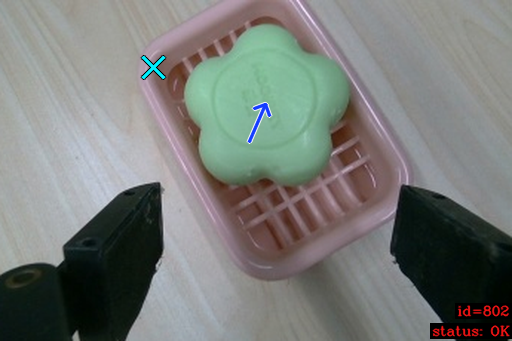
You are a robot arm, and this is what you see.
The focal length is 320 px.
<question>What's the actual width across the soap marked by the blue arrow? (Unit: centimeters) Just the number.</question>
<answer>6.4</answer>
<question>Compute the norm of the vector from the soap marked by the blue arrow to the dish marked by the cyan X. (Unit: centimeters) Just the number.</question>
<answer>6.0</answer>
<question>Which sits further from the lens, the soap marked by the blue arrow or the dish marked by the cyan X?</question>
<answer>dish</answer>
